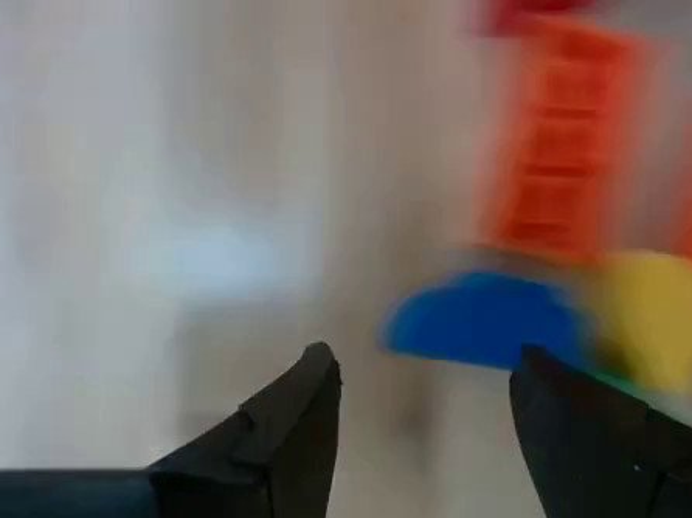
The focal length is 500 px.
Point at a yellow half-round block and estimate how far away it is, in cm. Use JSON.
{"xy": [663, 315], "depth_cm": 13.0}
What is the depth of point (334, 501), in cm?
15.8
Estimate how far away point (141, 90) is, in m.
0.146
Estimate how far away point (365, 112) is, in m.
0.151
